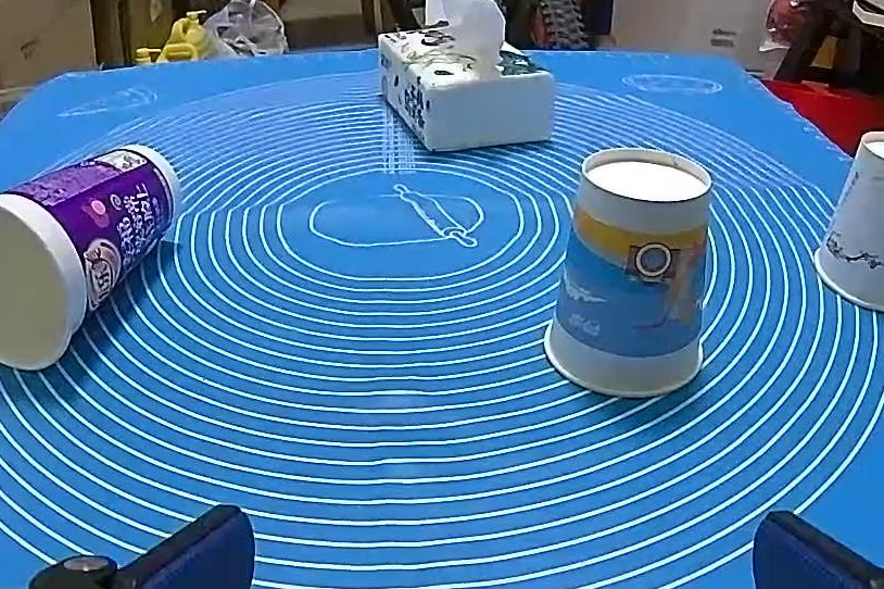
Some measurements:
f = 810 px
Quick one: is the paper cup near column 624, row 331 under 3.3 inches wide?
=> yes
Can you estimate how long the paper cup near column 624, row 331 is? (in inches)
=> approximately 3.8 inches
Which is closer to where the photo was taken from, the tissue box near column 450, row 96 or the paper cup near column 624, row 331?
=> the paper cup
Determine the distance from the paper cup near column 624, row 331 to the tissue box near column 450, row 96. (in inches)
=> approximately 9.8 inches
